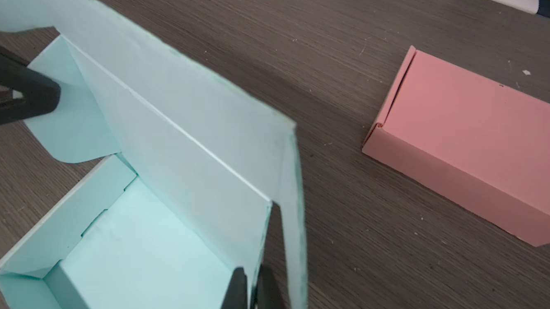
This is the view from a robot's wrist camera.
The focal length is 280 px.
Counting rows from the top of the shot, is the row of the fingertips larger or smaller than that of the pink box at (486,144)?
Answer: larger
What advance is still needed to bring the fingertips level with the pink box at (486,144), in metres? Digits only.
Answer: 0.130
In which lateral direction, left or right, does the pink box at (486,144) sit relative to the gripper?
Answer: right
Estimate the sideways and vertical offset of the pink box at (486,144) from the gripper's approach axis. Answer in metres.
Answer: right 0.183, down 0.026
